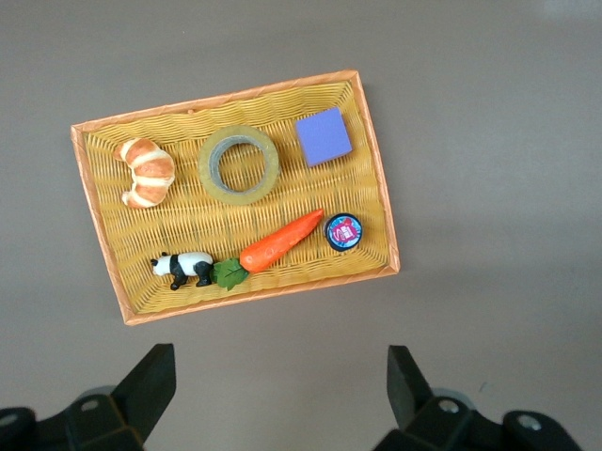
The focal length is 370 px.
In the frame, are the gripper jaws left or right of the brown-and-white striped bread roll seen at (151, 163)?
Right.
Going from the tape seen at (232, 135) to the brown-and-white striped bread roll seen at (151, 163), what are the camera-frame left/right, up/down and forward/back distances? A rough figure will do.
Left 113 millimeters, down 38 millimeters, forward 1 millimeter.
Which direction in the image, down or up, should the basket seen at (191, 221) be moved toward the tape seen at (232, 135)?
Up.
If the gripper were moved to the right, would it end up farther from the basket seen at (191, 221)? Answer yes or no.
Yes.
